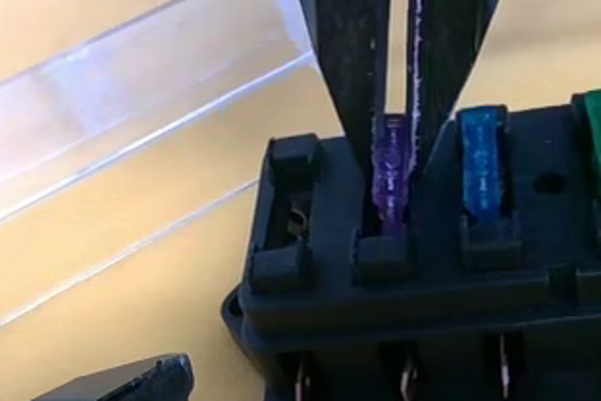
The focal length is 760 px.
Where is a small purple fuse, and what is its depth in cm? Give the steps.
Pixel: (388, 191)
Edges: (391, 114), (391, 232)
Size in the image = 232 - 114 = 118 px
True size: about 1.7 cm
Depth = focal length * true size / size in the image = 760 * 1.7 / 118 = 10.9 cm
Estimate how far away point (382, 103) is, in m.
0.105
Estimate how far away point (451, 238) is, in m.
0.107
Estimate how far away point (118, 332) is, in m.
0.143
